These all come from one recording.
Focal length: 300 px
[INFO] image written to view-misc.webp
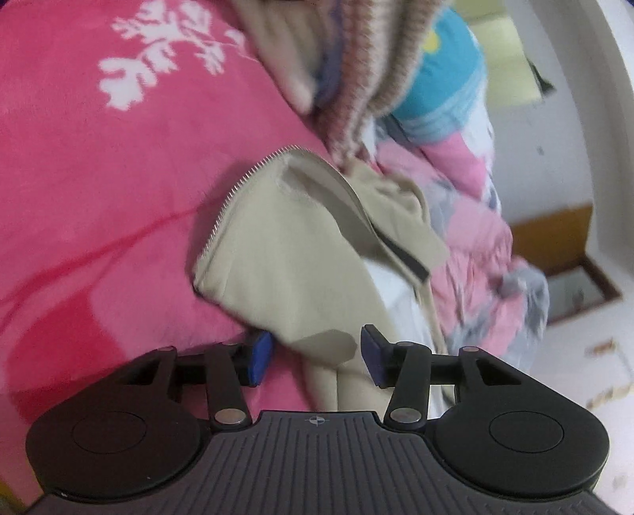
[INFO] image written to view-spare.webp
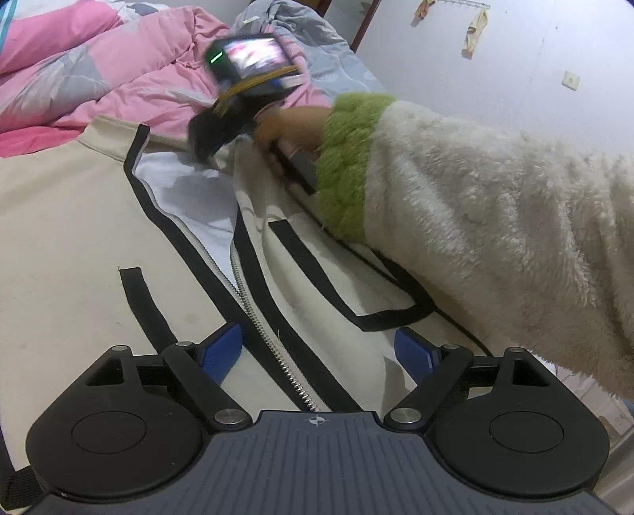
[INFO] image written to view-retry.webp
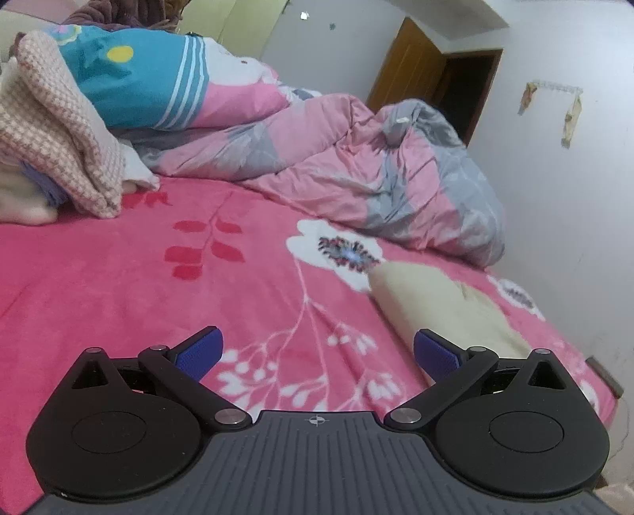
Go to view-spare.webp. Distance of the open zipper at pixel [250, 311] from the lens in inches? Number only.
6.7

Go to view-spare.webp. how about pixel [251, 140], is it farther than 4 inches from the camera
Yes.

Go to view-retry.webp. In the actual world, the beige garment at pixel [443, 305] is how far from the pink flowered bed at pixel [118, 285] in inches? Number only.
13.4

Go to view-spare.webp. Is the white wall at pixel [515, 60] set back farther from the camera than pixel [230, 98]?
Yes.

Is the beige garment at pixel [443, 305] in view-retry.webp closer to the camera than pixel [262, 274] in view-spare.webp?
No.

